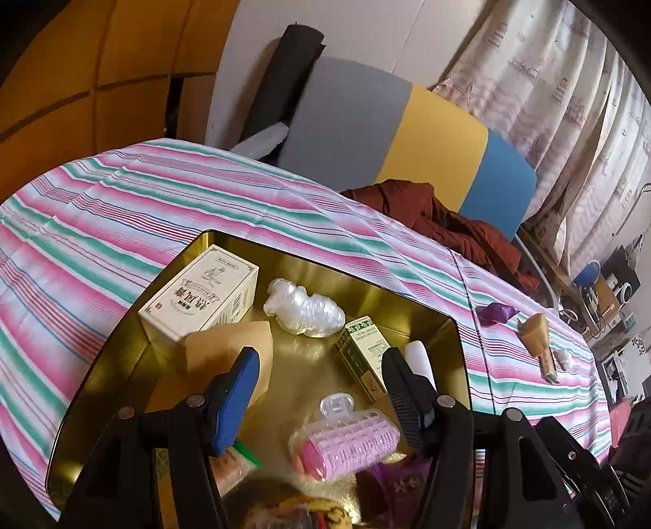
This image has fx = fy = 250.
Prompt: Need depth of the rust-brown jacket at (x=444, y=220) from the camera.
A) 1809 millimetres B) 1031 millimetres C) 588 millimetres
Response: C) 588 millimetres

Prompt: Which is farther out, the surface at (x=383, y=291) or the surface at (x=219, y=479)?
A) the surface at (x=383, y=291) B) the surface at (x=219, y=479)
Response: A) the surface at (x=383, y=291)

Prompt: Which sits in front relative to the camera, the surface at (x=366, y=302) or the surface at (x=256, y=169)?
A) the surface at (x=366, y=302) B) the surface at (x=256, y=169)
Response: A) the surface at (x=366, y=302)

Prompt: Find the distance between the rust-brown jacket at (x=444, y=220) and the surface at (x=366, y=302).
A) 481 millimetres B) 239 millimetres
Response: A) 481 millimetres

Prompt: how far away is the surface at (x=131, y=387) from the camera in this shot
A) 141 millimetres B) 14 millimetres C) 30 millimetres D) 65 millimetres
Response: A) 141 millimetres

Prompt: What's the range from the camera to the surface at (x=399, y=469)?
A) 139 millimetres B) 248 millimetres
Response: A) 139 millimetres

